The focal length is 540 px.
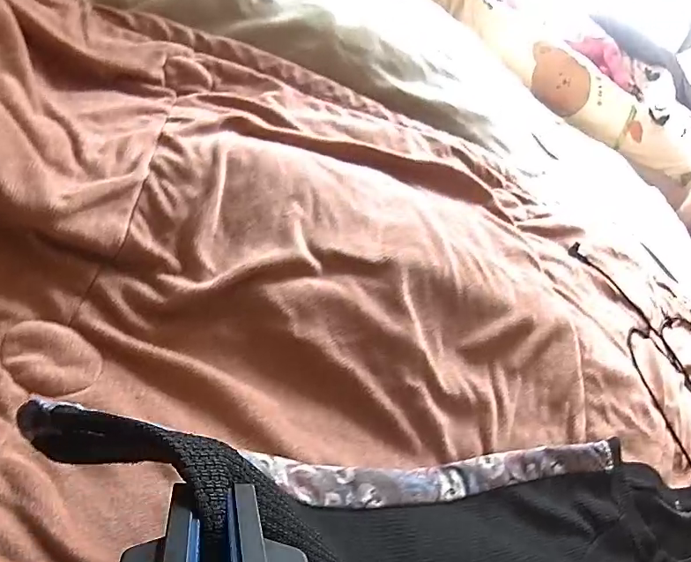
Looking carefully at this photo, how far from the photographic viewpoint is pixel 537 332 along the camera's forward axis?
0.439m

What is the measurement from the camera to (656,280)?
76.3 cm

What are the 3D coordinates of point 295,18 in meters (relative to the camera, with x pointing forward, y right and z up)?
(0.606, -0.043, 0.320)

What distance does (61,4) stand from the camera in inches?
16.01

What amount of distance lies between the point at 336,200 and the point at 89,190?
0.615 ft

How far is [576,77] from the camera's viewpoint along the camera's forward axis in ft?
4.329

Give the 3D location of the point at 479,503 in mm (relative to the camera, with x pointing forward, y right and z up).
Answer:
(317, 91, -134)

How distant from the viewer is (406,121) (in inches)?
24.93

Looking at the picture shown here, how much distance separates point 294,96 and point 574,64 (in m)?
1.091

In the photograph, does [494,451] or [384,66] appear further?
[384,66]

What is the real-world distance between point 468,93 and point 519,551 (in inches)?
24.29

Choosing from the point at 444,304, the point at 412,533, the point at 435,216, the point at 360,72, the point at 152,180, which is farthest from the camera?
the point at 360,72

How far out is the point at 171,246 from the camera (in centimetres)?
32.9

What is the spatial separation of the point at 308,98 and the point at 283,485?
43.5cm

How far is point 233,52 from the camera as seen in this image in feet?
1.804

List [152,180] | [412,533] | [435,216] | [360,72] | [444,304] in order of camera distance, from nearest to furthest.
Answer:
[412,533] < [152,180] < [444,304] < [435,216] < [360,72]

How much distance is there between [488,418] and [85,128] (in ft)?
1.176

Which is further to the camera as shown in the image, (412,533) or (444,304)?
(444,304)

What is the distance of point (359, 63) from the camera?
63.1 cm

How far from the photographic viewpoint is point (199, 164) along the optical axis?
1.210ft

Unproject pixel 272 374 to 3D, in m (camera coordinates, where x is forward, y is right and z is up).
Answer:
(0.315, -0.042, -0.055)

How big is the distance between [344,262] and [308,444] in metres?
0.136

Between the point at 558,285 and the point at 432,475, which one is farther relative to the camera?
the point at 558,285
